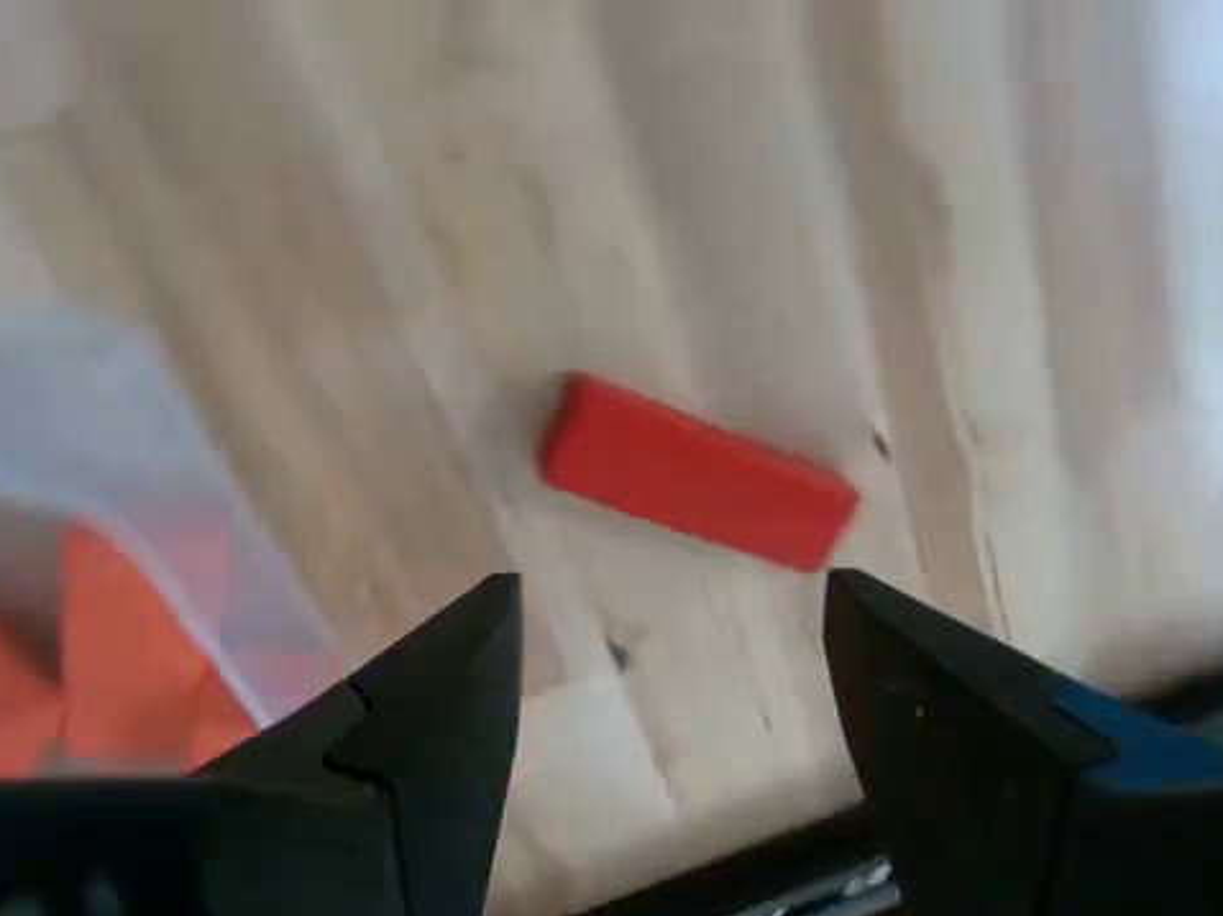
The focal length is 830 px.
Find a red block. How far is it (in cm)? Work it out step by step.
Location: (702, 479)
Edges: (551, 423), (843, 534)
Apparent size = √((843 − 551)² + (534 − 423)²) = 312 px
True size ≈ 8.0 cm
Depth = focal length × true size / apparent size = 830 × 8.0 / 312 = 21.3 cm
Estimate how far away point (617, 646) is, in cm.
23.1
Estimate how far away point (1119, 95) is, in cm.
19.2
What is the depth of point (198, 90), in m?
0.160
